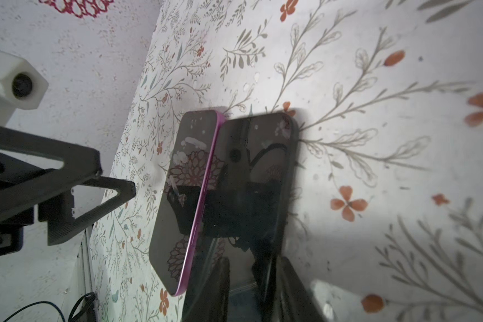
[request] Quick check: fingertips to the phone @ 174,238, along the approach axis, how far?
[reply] 55 mm.
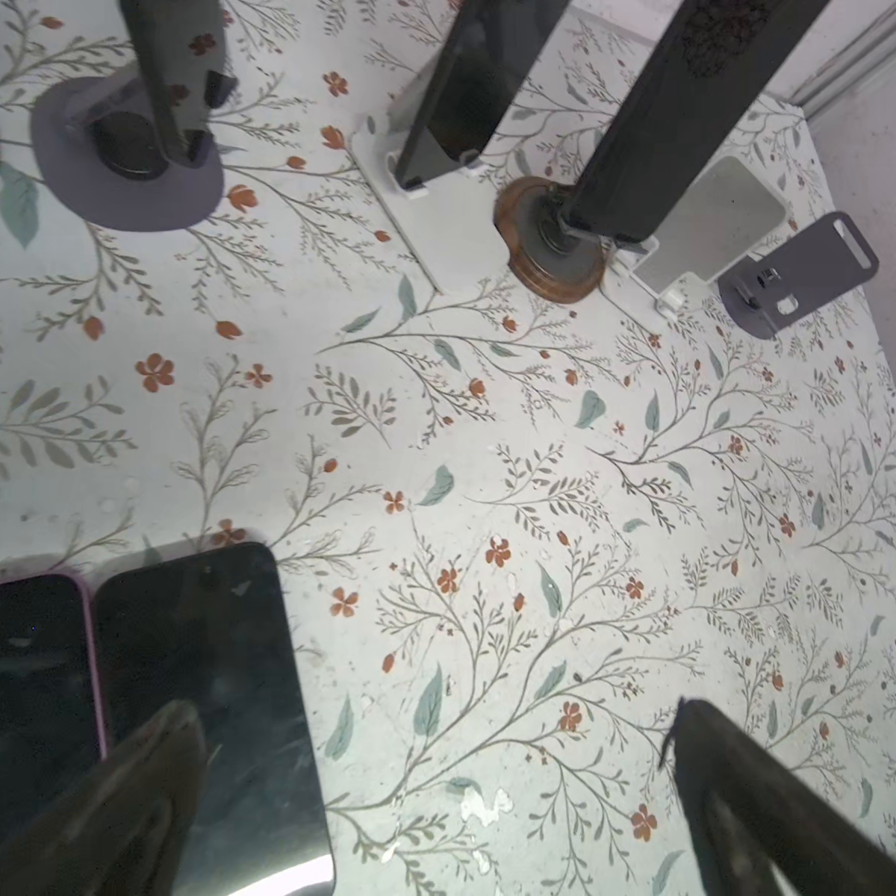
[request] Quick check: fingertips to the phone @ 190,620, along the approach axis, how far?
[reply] 98 mm.
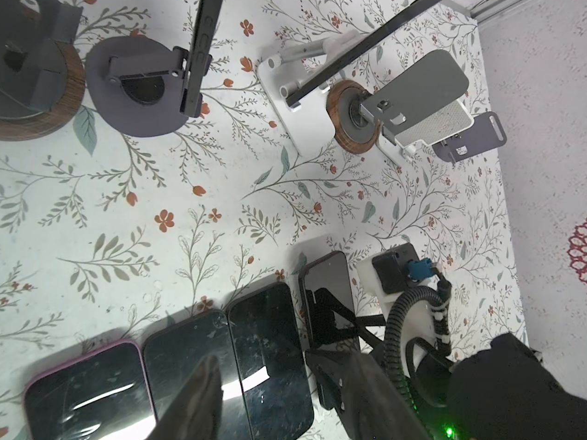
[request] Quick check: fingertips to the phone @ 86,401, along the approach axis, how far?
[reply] 74 mm.
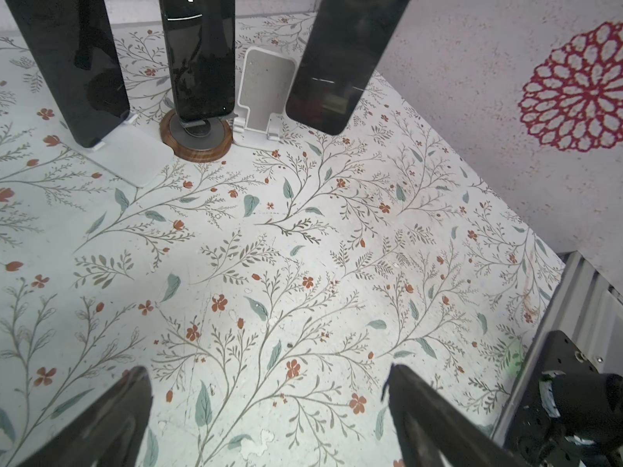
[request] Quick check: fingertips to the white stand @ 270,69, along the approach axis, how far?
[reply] 306 mm.
